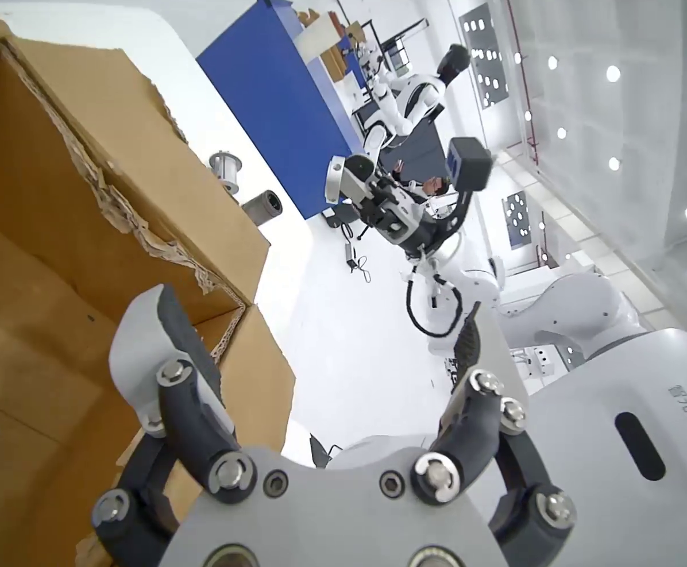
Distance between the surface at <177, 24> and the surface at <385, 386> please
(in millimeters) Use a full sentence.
Between the surface at <177, 24> and the surface at <385, 386>, the distance is 3332 millimeters.
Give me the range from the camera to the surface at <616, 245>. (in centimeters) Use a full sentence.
The range from the camera to the surface at <616, 245> is 453.2 centimeters.
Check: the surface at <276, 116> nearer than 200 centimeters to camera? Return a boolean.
true
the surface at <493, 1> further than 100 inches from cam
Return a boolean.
true
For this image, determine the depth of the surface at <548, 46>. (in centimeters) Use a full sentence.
The surface at <548, 46> lies at roughly 448.7 centimeters from the camera.
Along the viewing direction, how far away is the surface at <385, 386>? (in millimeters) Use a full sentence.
In this image, the depth of the surface at <385, 386> is roughly 2788 millimeters.
